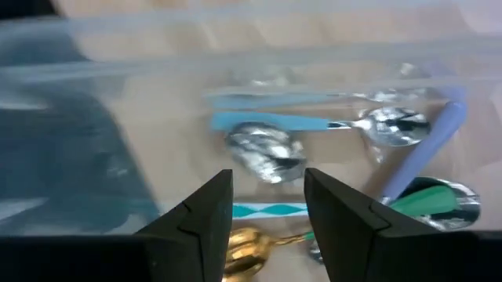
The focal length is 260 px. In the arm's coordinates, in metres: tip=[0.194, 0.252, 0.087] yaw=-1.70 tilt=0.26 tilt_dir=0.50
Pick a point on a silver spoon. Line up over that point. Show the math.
Silver spoon: pixel (265, 148)
Spot straight below the gripper: (283, 143)
Offset right in the image ≈ -0.015 m
Offset up in the image ≈ -0.004 m
Image right, in the arm's axes = (cos(yaw), sin(yaw)) = (cos(-1.70), sin(-1.70)) = (-0.129, -0.992)
Image up, in the arm's axes = (-sin(yaw), cos(yaw)) = (0.992, -0.129)
Move = offset right × image right + offset up × image up = -0.015 × (-0.129, -0.992) + (-0.004) × (0.992, -0.129) = (-0.002, 0.015) m
New position = tip + move = (0.194, 0.252) + (-0.002, 0.015) = (0.192, 0.267) m
Distance to move = √((-0.002)² + 0.015²) = 0.015 m
Lined up before the move (within 0.02 m)? 0.015 < 0.02, so yes
